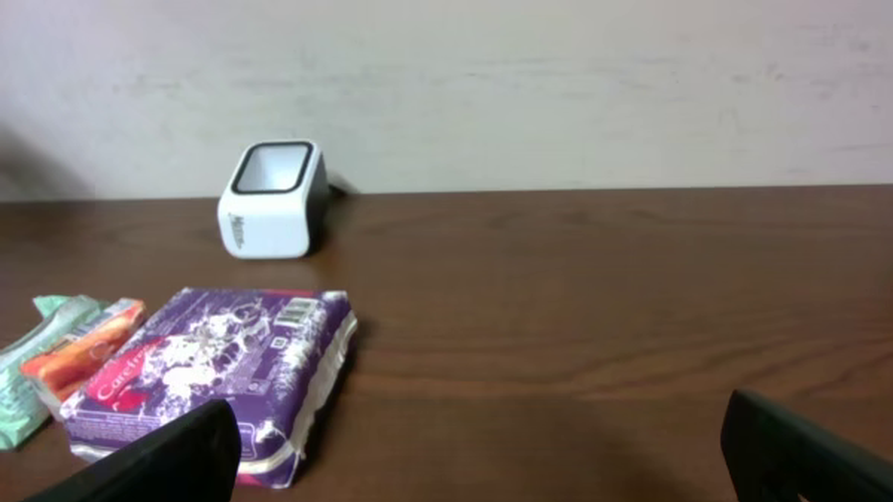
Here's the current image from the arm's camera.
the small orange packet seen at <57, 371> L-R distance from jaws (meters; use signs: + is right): -0.248
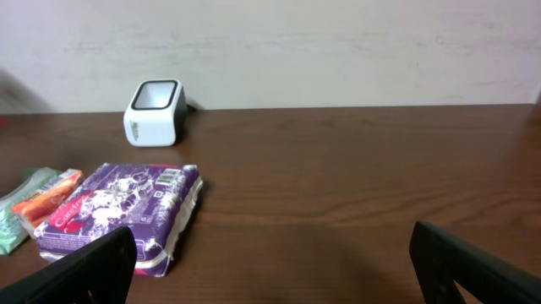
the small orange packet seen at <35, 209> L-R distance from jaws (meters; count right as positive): -0.247
